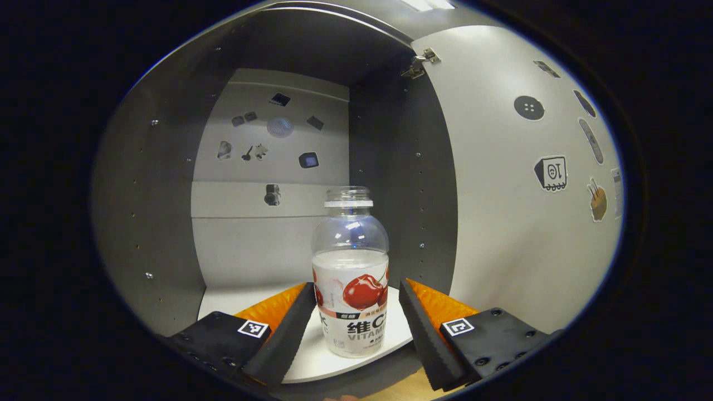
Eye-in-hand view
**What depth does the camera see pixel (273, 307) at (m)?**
0.092m

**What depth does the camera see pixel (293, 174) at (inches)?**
14.2in

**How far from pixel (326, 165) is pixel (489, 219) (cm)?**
35.0cm

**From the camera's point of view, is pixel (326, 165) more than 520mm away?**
No

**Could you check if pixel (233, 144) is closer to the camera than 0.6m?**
Yes

